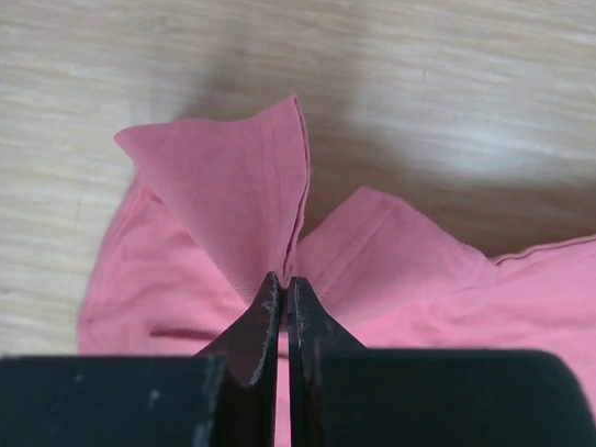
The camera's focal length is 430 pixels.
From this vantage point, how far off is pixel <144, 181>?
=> 0.284 metres or so.
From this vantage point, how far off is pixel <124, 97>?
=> 0.271 metres or so.
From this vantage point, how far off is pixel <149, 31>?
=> 0.256 metres or so.
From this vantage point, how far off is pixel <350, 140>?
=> 0.273 metres or so.
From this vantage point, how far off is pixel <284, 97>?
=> 0.266 metres or so.
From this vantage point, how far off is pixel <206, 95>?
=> 0.268 metres or so.
